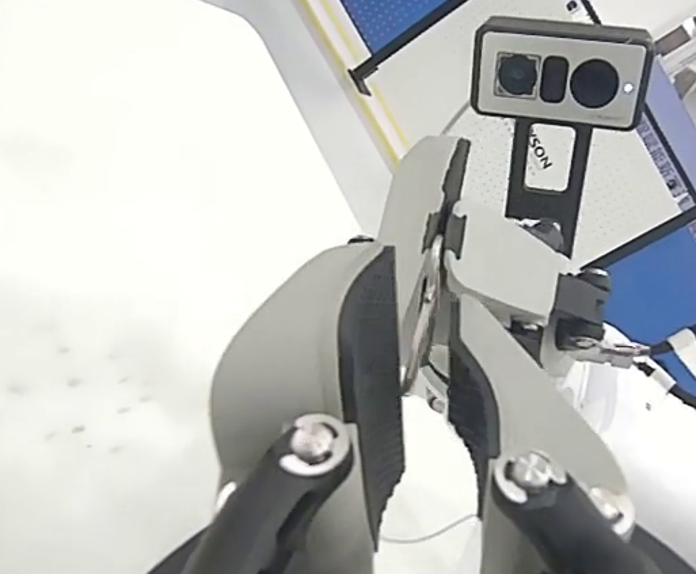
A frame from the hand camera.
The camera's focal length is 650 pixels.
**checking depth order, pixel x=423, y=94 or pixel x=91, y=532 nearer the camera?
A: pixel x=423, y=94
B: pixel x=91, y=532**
B

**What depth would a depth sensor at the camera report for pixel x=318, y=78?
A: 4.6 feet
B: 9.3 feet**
B

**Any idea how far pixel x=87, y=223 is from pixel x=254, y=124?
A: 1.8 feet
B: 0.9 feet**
B

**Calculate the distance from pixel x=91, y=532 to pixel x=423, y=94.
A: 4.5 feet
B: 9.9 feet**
B

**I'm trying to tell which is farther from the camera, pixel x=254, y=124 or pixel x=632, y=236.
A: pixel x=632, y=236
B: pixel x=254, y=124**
A

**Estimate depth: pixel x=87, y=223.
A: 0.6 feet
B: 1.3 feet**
B

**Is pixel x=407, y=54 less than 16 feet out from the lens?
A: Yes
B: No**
A

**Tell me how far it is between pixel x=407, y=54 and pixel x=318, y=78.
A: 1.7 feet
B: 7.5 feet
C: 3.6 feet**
A

